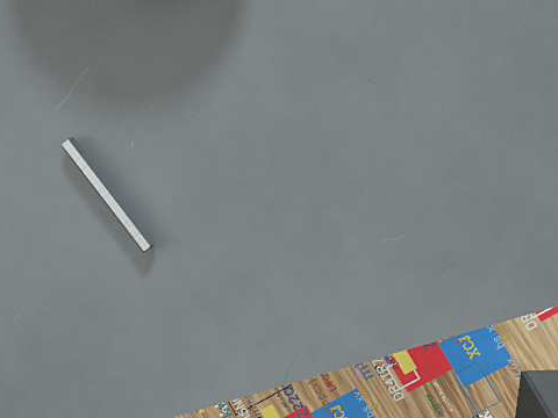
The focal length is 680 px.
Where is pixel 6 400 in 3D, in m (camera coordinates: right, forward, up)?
(-0.115, 0.285, -0.080)

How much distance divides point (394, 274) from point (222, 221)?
7.0 cm

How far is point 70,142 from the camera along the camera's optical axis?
26.9cm

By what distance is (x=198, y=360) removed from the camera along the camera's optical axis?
0.28 meters

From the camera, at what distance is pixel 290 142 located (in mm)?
265

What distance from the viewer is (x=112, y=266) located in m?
0.28

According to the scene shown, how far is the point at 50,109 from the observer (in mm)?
275

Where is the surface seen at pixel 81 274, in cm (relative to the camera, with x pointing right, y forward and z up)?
(-8.1, 27.8, -2.7)

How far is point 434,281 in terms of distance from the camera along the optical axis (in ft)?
0.86

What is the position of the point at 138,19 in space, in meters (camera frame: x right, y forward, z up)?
(-0.055, 0.268, 0.075)

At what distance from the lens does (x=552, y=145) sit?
0.26 m

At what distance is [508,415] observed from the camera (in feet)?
3.33

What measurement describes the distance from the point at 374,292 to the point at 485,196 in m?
0.06

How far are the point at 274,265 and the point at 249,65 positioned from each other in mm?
79

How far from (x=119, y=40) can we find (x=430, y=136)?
0.418ft

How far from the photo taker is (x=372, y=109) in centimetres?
26.1
